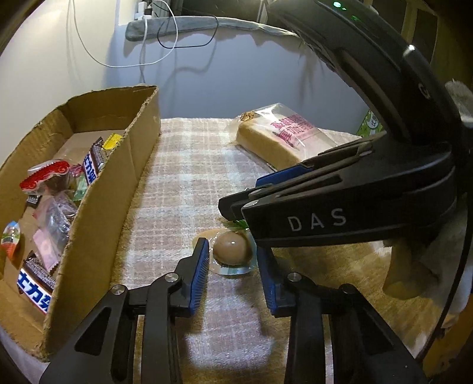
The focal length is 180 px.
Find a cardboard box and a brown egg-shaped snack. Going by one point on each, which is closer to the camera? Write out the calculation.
Cardboard box: at (115, 111), depth ≈ 18.5 cm
Brown egg-shaped snack: at (232, 248), depth ≈ 11.9 cm
Comparison: 11.9 < 18.5
Closer to the camera: brown egg-shaped snack
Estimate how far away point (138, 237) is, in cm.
12.5
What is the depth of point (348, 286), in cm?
6.7
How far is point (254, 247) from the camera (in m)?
0.13
